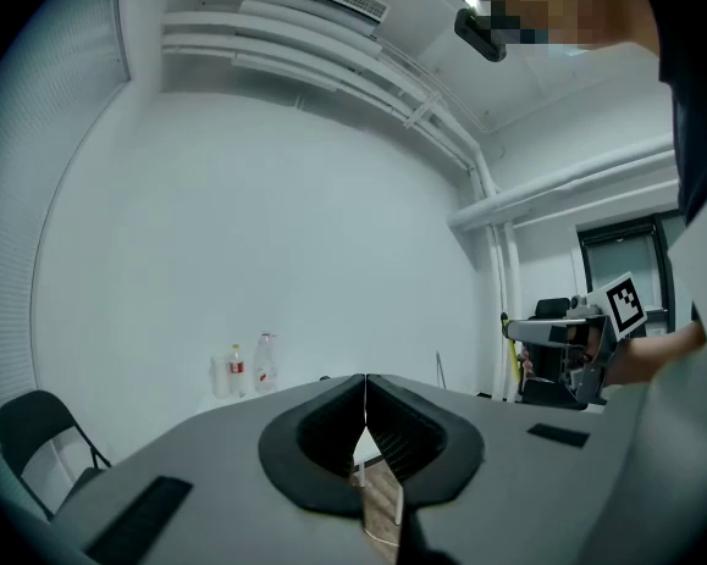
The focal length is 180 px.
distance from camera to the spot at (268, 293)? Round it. Depth: 92 cm.
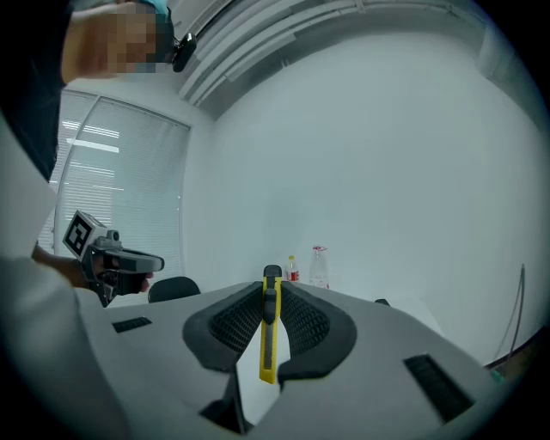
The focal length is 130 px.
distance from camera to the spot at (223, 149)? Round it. Depth: 120 cm.
